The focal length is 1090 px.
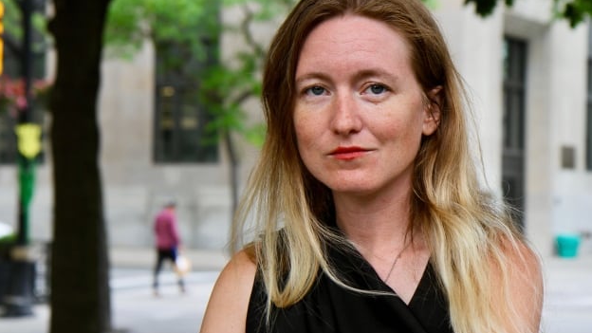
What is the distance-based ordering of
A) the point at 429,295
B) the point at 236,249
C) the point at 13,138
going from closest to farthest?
the point at 429,295 → the point at 236,249 → the point at 13,138

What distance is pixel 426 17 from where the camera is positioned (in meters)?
2.30

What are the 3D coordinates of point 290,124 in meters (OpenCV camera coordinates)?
(-0.01, -0.09, 2.39)

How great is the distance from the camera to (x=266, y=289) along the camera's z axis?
7.38 feet

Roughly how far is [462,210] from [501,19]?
35.0m

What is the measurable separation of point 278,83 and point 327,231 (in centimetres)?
34

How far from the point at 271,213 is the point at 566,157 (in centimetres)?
3967

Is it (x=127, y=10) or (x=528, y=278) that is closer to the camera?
(x=528, y=278)

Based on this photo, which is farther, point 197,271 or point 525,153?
point 525,153

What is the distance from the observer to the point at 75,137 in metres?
8.70

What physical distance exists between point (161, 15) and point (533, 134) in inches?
630

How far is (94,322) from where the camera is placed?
8.86 metres

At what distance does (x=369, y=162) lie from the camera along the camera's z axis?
7.30 ft

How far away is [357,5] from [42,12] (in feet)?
99.7

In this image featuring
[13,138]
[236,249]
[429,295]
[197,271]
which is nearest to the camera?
[429,295]

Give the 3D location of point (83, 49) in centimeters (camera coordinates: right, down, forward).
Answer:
(-169, -93, 873)

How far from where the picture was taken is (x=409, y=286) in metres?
2.25

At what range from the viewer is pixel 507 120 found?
40.1 meters

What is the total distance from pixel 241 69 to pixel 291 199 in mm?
28416

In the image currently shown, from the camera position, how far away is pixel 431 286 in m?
2.22

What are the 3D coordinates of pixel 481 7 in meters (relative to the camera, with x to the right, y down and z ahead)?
(1.85, -1.59, 10.87)

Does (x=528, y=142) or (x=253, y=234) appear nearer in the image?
(x=253, y=234)

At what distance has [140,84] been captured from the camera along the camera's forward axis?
125 feet
